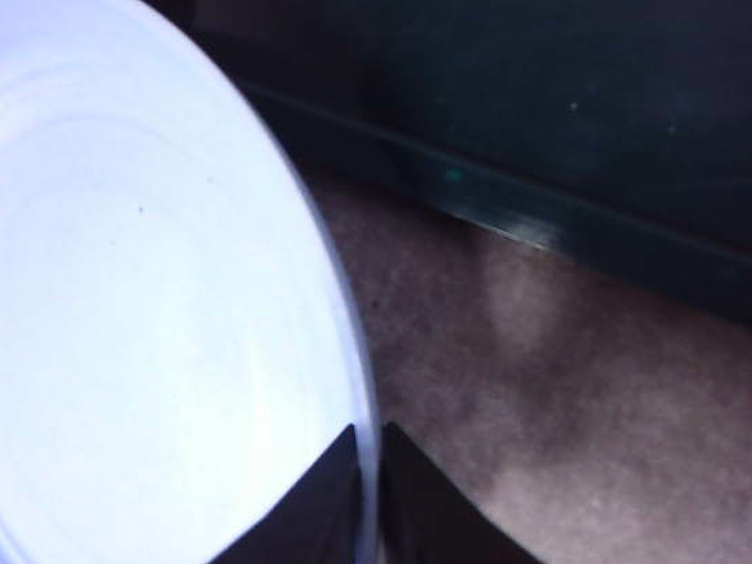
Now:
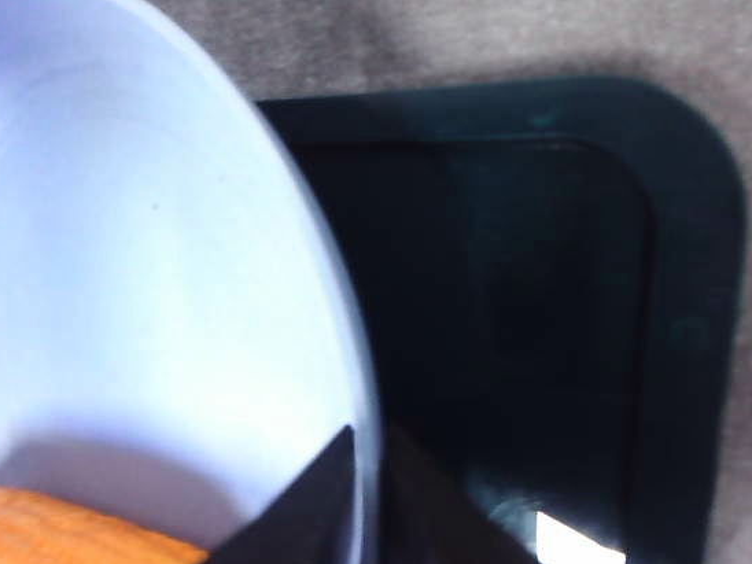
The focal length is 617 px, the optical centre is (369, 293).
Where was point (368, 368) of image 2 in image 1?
moved
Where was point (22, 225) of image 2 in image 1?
out of view
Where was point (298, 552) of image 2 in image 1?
on the gripper
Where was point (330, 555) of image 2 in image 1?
on the gripper
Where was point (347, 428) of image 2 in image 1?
on the gripper
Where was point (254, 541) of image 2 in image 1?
on the gripper
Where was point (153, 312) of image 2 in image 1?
out of view
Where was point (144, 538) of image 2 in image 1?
out of view
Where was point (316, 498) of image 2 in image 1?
on the gripper
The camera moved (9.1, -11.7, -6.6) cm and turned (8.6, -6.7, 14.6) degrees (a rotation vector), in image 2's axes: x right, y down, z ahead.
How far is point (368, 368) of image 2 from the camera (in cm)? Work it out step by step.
Match in image 1: it moved, so can't triangulate
Depth ~ 12.8 cm
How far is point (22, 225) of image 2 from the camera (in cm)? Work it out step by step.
Match in image 1: out of view, so can't triangulate
Depth ~ 18.6 cm
